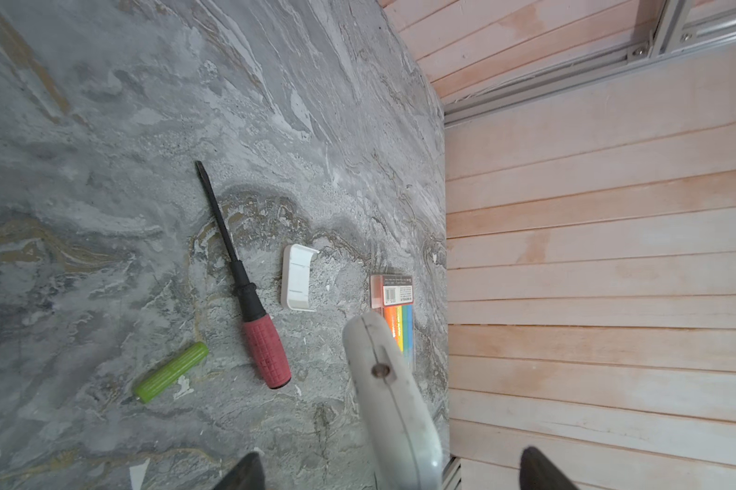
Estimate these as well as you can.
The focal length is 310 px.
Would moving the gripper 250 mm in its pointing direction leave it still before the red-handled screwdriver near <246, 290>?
No

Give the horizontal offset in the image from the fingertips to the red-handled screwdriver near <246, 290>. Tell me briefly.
104 mm left.

